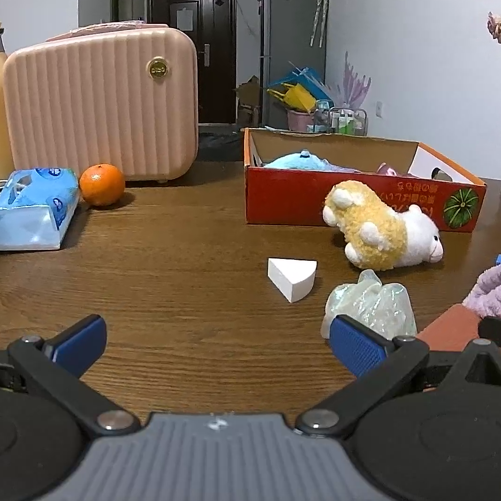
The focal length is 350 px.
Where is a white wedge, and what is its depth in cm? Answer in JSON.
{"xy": [292, 277], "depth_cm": 28.4}
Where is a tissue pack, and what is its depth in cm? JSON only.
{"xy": [28, 208], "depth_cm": 33.2}
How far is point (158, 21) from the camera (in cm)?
400.5
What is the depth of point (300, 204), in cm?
39.3
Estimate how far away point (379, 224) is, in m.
0.294
